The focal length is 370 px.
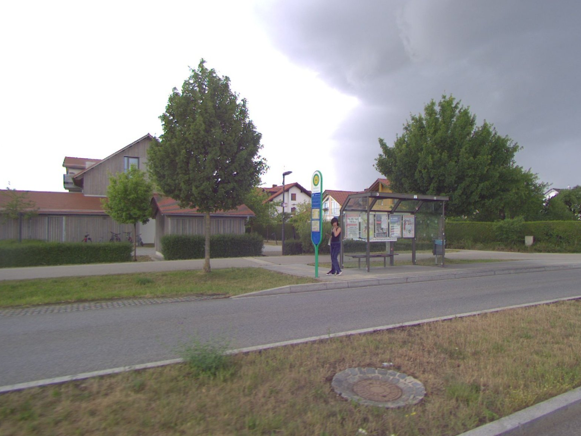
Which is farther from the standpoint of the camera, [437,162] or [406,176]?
[406,176]

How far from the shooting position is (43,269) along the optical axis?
1275 cm

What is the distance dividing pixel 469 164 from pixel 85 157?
43.7 m

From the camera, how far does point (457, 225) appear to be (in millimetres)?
30026

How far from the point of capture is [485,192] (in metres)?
15.3

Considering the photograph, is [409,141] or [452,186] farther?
[409,141]

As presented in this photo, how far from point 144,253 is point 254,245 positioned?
8033 millimetres

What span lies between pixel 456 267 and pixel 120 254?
13643 mm

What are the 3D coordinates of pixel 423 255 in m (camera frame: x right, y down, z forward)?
(6.13, 1.66, 16.81)

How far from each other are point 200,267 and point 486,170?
11687 mm

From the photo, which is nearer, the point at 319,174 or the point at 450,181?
the point at 319,174

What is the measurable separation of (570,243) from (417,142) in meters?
16.3

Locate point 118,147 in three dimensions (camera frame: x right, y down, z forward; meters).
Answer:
(-15.59, -6.16, 33.35)

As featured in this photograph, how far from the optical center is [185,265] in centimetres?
1382

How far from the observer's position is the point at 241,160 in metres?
11.0

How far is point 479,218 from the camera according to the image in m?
29.3

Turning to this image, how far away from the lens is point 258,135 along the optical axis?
1199 centimetres

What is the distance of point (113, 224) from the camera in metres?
30.4

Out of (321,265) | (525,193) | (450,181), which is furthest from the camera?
(525,193)

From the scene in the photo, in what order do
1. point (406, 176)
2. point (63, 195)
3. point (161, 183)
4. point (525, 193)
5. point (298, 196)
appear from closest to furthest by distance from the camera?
1. point (161, 183)
2. point (406, 176)
3. point (525, 193)
4. point (63, 195)
5. point (298, 196)

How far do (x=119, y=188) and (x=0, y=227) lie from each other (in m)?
15.0

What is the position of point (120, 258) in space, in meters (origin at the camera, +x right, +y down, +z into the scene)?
(-7.50, 1.72, 16.21)

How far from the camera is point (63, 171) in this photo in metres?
37.7
